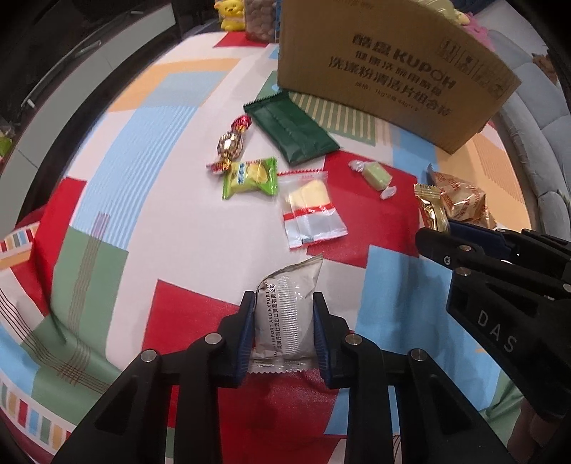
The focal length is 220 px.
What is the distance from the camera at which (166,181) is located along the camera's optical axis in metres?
0.171

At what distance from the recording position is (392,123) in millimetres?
204

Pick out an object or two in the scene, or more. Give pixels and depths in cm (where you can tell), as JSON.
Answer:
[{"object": "jar", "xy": [258, 18]}, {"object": "yellow toy", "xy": [230, 15]}, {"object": "colourful tablecloth", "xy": [106, 221], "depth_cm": 15.8}, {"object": "grey-white snack packet", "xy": [287, 310], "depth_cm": 9.7}]

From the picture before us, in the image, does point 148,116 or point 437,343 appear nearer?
point 437,343

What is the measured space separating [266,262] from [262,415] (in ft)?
0.384

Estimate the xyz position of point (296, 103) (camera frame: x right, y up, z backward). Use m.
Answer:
(0.015, 0.151, -0.203)

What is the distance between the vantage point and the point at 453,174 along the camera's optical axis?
0.193 metres

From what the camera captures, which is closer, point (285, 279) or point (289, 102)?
point (285, 279)

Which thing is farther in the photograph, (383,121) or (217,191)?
(383,121)

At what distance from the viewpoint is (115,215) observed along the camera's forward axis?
160 mm

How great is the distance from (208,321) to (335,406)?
0.114 metres

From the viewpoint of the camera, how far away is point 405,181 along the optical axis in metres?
0.183

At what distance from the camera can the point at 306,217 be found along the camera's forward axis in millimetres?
156

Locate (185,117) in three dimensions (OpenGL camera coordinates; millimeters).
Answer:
(-107, 137, -194)

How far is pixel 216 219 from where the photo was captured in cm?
16.3

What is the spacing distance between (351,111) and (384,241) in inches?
5.93

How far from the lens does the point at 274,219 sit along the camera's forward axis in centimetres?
16.5

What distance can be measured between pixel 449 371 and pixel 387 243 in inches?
5.57
